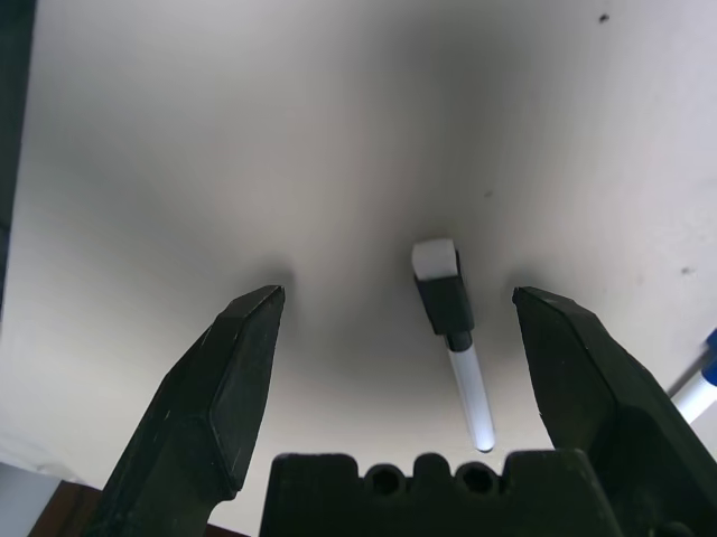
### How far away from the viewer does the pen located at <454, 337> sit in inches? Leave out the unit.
5.4

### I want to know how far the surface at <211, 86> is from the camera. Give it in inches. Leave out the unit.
3.7

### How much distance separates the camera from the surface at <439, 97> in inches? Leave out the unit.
3.6

